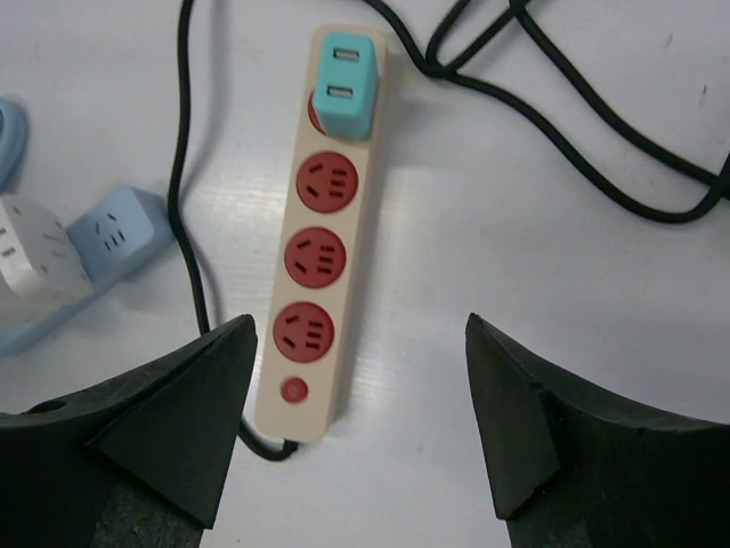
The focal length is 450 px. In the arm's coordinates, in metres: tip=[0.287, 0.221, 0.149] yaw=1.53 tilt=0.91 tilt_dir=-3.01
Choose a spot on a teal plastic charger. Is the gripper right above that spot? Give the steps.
Teal plastic charger: pixel (346, 88)
Going straight down, the gripper lands at: (415, 304)
Offset right in the picture ≈ -0.022 m
Offset up in the picture ≈ 0.107 m
Picture right, in the arm's axes = (cos(yaw), sin(yaw)) = (cos(1.53), sin(1.53)) = (0.041, 0.999)
Picture up, in the arm's axes = (-sin(yaw), cos(yaw)) = (-0.999, 0.041)
Move = offset right × picture right + offset up × picture up = -0.022 × (0.041, 0.999) + 0.107 × (-0.999, 0.041) = (-0.108, -0.018) m
Target = tip + move = (0.287, 0.221) + (-0.108, -0.018) = (0.179, 0.203) m
Length of the move = √((-0.108)² + (-0.018)²) = 0.109 m
Lined up (within 0.02 m)? 0.109 ≥ 0.02, so no
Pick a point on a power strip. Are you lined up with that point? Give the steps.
Power strip: pixel (331, 171)
Going straight down, the gripper lands at: (415, 304)
Offset right in the picture ≈ -0.045 m
Offset up in the picture ≈ 0.078 m
Picture right, in the arm's axes = (cos(yaw), sin(yaw)) = (cos(1.53), sin(1.53)) = (0.041, 0.999)
Picture up, in the arm's axes = (-sin(yaw), cos(yaw)) = (-0.999, 0.041)
Move = offset right × picture right + offset up × picture up = -0.045 × (0.041, 0.999) + 0.078 × (-0.999, 0.041) = (-0.080, -0.042) m
Target = tip + move = (0.287, 0.221) + (-0.080, -0.042) = (0.207, 0.179) m
Length of the move = √((-0.080)² + (-0.042)²) = 0.090 m
Lined up (within 0.02 m)? 0.090 ≥ 0.02, so no
